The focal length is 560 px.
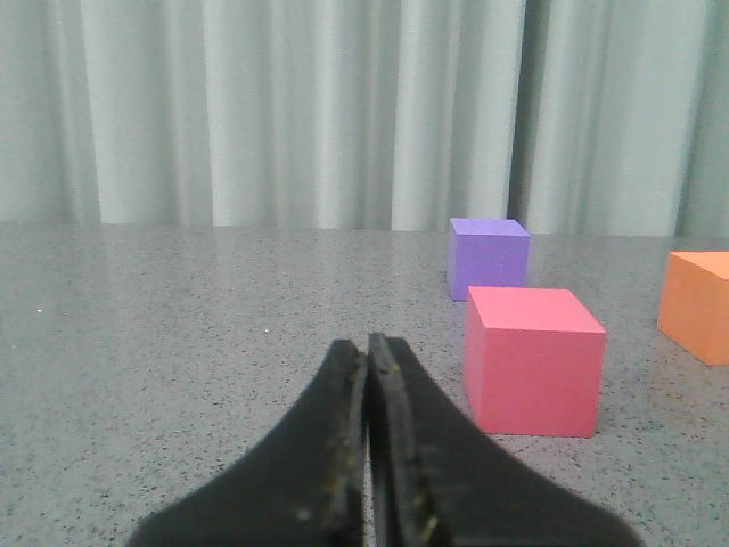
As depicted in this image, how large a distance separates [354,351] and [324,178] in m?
0.607

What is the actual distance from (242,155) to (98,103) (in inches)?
7.00

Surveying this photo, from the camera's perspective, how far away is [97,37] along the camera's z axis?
66.1cm

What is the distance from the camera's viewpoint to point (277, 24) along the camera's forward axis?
0.689m

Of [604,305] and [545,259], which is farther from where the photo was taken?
[545,259]

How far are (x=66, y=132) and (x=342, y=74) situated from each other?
0.368 meters

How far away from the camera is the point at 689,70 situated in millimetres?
652

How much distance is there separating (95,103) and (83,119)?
44 millimetres

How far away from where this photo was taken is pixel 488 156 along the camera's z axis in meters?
0.699

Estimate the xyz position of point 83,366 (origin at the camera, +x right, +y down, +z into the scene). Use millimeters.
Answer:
(-180, 76, 360)

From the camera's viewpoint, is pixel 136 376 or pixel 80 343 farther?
pixel 80 343

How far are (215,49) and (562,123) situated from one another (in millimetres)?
426

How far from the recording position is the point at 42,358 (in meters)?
0.369

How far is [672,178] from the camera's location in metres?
0.690

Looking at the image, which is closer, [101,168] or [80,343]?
[80,343]

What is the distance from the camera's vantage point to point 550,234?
2.352 ft

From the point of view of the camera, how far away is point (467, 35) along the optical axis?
2.228 feet

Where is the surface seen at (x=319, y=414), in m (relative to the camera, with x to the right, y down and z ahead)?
(-0.007, 0.026, 0.086)

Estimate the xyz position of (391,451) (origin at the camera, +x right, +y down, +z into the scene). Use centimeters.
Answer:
(0.4, 3.1, 8.5)

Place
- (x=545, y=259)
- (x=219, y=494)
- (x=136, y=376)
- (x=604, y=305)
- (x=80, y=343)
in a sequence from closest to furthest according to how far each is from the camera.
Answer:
(x=219, y=494) → (x=136, y=376) → (x=80, y=343) → (x=604, y=305) → (x=545, y=259)

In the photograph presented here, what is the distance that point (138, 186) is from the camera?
725 mm

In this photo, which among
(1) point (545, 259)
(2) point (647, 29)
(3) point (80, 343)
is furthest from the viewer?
(2) point (647, 29)

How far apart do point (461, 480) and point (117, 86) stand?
2.389 feet
